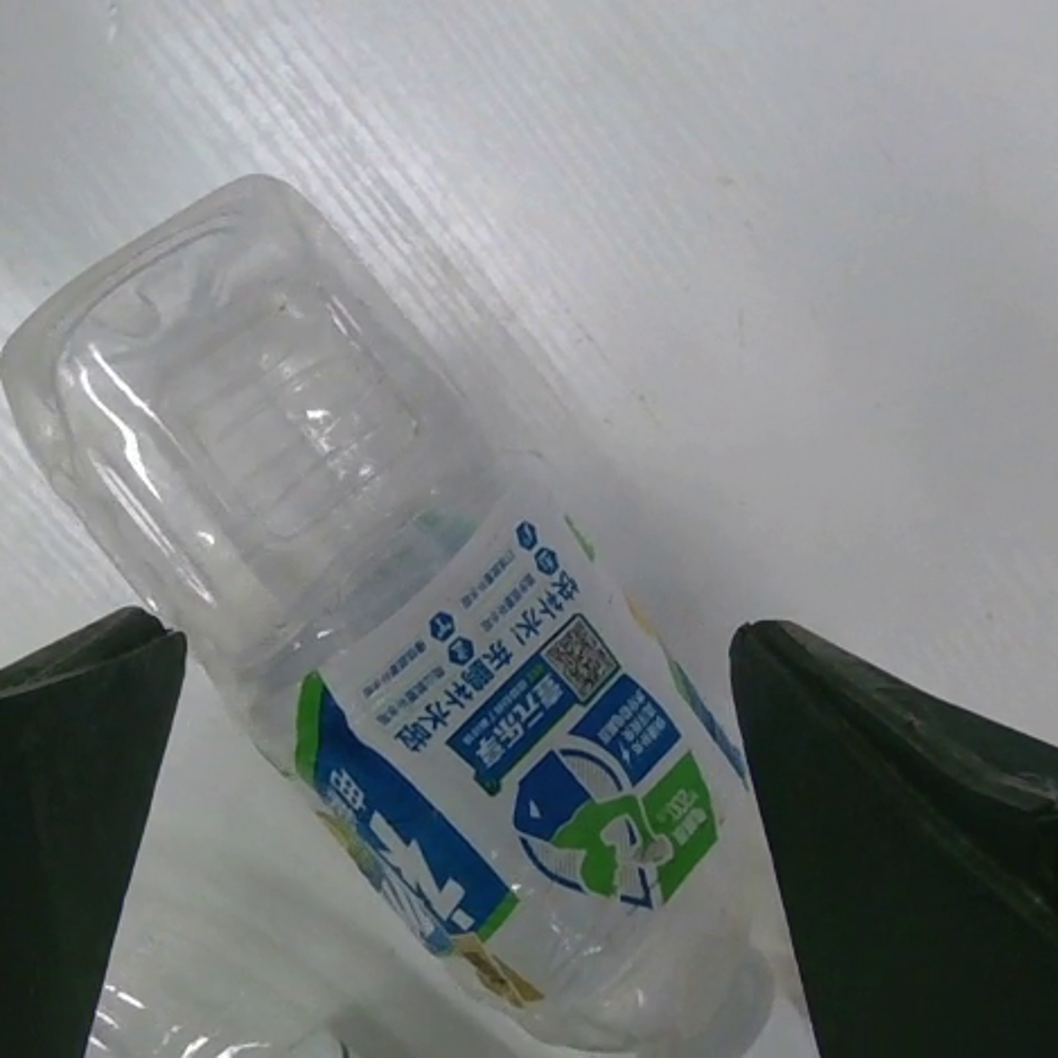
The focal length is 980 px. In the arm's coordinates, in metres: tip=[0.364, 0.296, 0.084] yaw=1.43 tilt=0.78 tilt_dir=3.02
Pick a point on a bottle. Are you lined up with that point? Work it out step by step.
Bottle: at (445, 675)
Going straight down, the gripper lands at: (452, 631)
Error right in the picture ≈ -0.001 m
Error up in the picture ≈ -0.005 m
Picture right, in the arm's axes = (cos(yaw), sin(yaw)) = (cos(1.43), sin(1.43)) = (0.140, 0.990)
Picture up, in the arm's axes = (-sin(yaw), cos(yaw)) = (-0.990, 0.140)
Move = error right × picture right + error up × picture up = -0.001 × (0.140, 0.990) + (-0.005) × (-0.990, 0.140) = (0.005, -0.002) m
New position = tip + move = (0.364, 0.296) + (0.005, -0.002) = (0.369, 0.294) m
Distance to move = √(0.005² + (-0.002)²) = 0.005 m
Lined up (within 0.02 m)? 0.005 < 0.02, so yes
